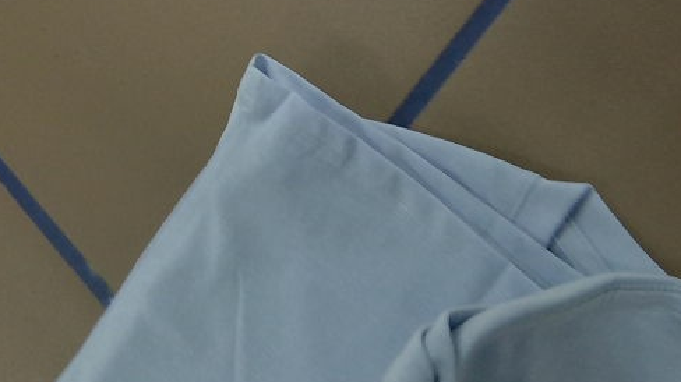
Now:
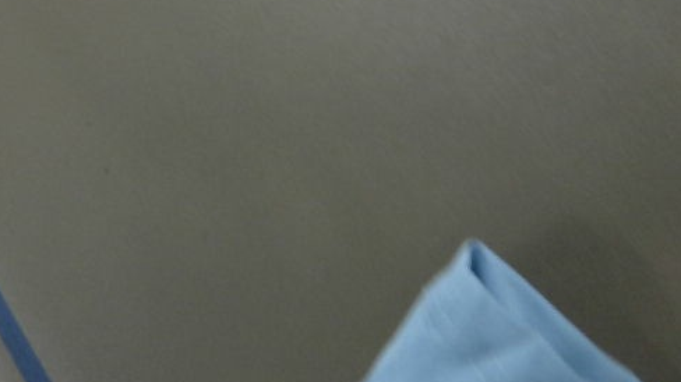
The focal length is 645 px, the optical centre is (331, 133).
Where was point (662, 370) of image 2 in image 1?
[375, 99]
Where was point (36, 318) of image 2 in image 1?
[16, 157]
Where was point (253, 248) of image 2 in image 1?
[149, 81]
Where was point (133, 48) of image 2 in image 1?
out of view
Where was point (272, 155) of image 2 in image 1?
[157, 21]
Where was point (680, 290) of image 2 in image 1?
[382, 53]
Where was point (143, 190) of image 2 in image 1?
[78, 60]
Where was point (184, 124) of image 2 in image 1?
[102, 13]
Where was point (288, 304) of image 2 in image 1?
[172, 109]
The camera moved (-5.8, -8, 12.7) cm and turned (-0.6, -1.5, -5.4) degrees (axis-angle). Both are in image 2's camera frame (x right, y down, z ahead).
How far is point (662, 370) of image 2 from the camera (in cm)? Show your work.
Match in image 1: (375, 99)
Lens distortion: small
Without the rotation = (375, 99) rotated by (0.6, 1.5, 5.4) degrees = (395, 97)
Shift in y = 97 - 370 = -273 px
Pixels from centre = 97 - 133 = -36 px
Depth = (focal length * move down - pixels from centre * move ahead) / shift = (645 * (-8) - (-36) * 12.7) / (-273) = (-5160 - (-457.2)) / (-273) = -4702.8 / (-273) = 17.2 cm
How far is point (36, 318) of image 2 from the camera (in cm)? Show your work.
Match in image 1: (16, 157)
Lens distortion: small
Without the rotation = (16, 157) rotated by (0.6, 1.5, 5.4) degrees = (36, 121)
Shift in y = 121 - 318 = -197 px
Pixels from centre = 121 - 133 = -12 px
Depth = (focal length * move down - pixels from centre * move ahead) / shift = (645 * (-8) - (-12) * 12.7) / (-197) = (-5160 - (-152.4)) / (-197) = -5007.6 / (-197) = 25.4 cm
